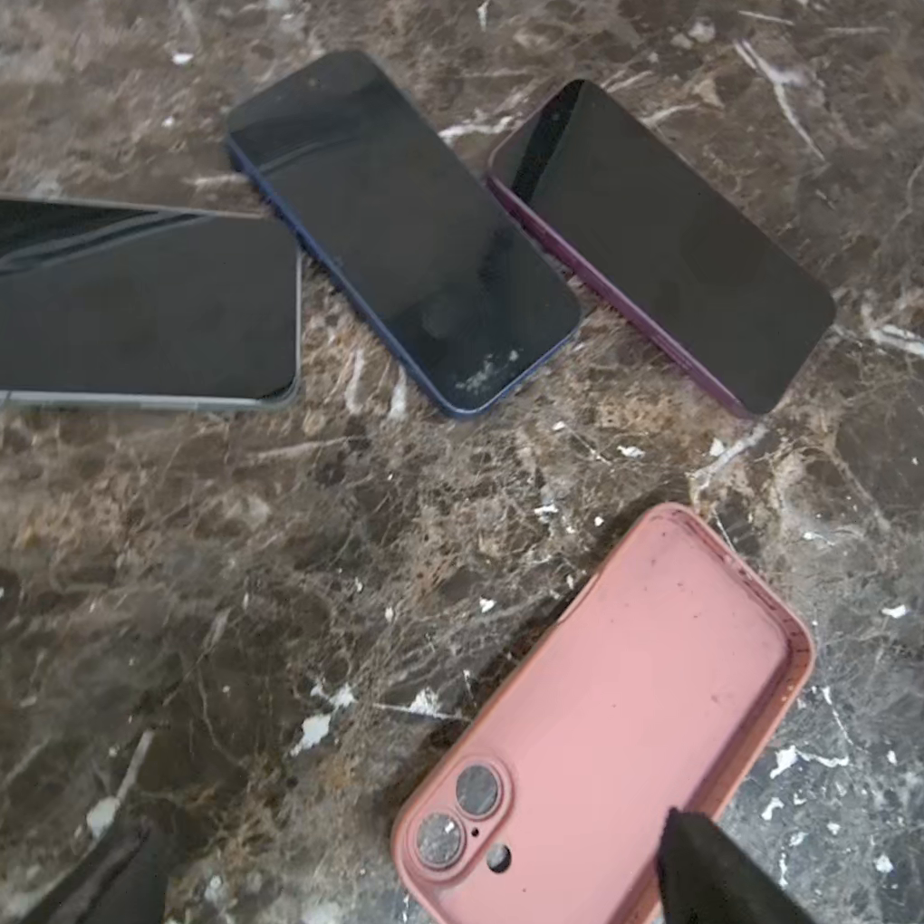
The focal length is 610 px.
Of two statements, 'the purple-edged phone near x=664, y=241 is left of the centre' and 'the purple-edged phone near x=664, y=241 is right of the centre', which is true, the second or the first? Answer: the second
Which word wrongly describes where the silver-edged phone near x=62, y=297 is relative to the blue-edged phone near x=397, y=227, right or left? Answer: right
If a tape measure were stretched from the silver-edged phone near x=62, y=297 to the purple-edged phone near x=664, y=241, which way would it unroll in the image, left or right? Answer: right
